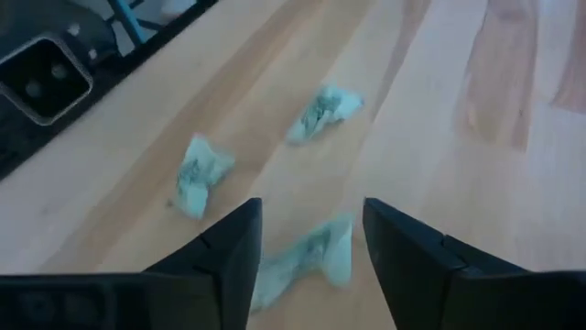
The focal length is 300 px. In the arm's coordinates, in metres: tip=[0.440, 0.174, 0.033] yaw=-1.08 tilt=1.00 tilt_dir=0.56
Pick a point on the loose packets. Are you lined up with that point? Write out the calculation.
Loose packets: at (310, 251)
Where the gripper would land if lowered straight down: (322, 245)
Gap right in the image ~ -0.005 m
Gap up in the image ~ -0.003 m
Image right, in the arm's axes = (cos(yaw), sin(yaw)) = (cos(-1.08), sin(-1.08)) = (0.471, -0.882)
Image up, in the arm's axes = (-sin(yaw), cos(yaw)) = (0.882, 0.471)
Move = gap right * image right + gap up * image up = -0.005 * (0.471, -0.882) + (-0.003) * (0.882, 0.471) = (-0.005, 0.003) m
Goal = tip + move = (0.440, 0.174) + (-0.005, 0.003) = (0.435, 0.177) m
Length of the move = sqrt((-0.005)**2 + 0.003**2) = 0.006 m
Lined up (within 0.02 m)? 0.006 < 0.02, so yes
